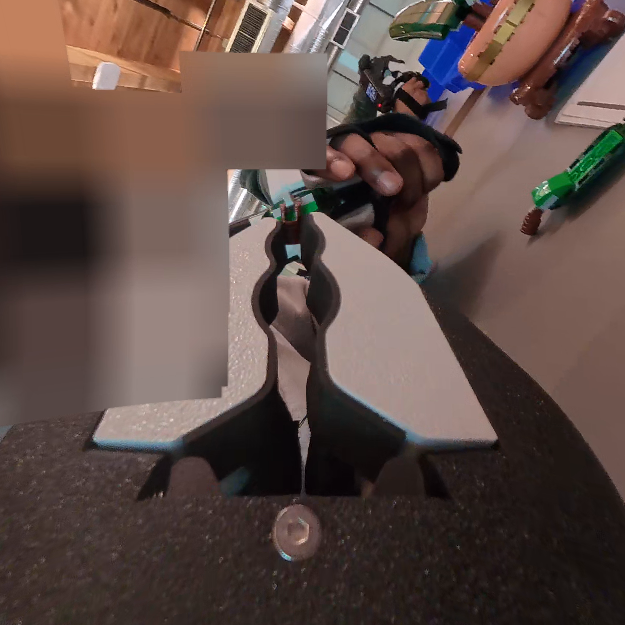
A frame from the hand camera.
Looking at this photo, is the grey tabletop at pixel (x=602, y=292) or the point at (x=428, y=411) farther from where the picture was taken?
the grey tabletop at pixel (x=602, y=292)

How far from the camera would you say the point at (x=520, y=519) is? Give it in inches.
2.4 in

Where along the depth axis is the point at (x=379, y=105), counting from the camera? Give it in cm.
104.1 cm

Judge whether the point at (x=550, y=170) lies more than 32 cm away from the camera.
no

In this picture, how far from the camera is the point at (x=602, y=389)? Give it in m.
0.121 m

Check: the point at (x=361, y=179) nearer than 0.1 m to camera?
no

